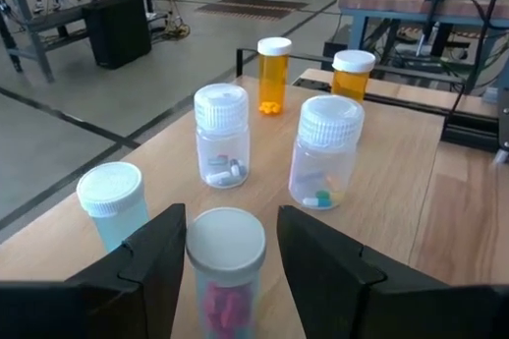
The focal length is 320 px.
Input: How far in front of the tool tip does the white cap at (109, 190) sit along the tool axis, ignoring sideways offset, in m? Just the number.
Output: 0.017
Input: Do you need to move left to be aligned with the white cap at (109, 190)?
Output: yes
